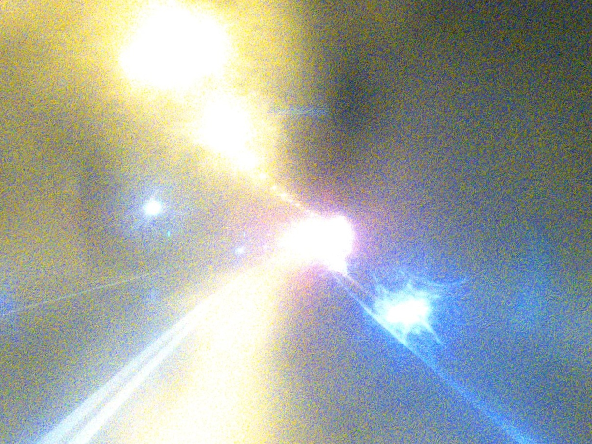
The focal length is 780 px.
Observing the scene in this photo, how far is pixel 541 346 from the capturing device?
9.80 metres

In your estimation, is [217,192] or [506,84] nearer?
[506,84]

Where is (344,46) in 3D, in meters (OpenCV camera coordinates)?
(0.95, -3.29, 15.37)

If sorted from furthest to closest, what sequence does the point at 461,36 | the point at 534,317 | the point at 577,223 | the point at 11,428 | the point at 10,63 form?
1. the point at 10,63
2. the point at 461,36
3. the point at 534,317
4. the point at 577,223
5. the point at 11,428

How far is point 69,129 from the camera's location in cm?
2287

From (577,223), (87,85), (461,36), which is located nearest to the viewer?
(577,223)

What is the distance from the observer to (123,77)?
18.2 m

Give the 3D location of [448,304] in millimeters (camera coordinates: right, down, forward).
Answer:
(3030, 1567, 15561)

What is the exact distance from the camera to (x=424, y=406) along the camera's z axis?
7089mm

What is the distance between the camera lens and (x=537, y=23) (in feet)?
33.7

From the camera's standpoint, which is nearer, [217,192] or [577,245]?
[577,245]

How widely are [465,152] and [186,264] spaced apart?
2502 cm

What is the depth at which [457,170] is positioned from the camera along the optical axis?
16.1 metres

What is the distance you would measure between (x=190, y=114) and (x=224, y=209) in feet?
137

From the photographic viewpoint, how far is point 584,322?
9.10 meters

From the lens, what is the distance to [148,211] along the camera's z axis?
1759 inches

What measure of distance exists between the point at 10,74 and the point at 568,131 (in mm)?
11818

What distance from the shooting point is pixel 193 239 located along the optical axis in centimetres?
6168

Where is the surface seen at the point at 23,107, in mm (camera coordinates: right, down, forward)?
(-6651, -2655, 19025)

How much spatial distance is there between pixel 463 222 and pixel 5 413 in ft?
37.2

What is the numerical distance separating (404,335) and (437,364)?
2.83 meters

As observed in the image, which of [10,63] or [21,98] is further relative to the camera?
[21,98]

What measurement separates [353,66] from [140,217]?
29.6 m
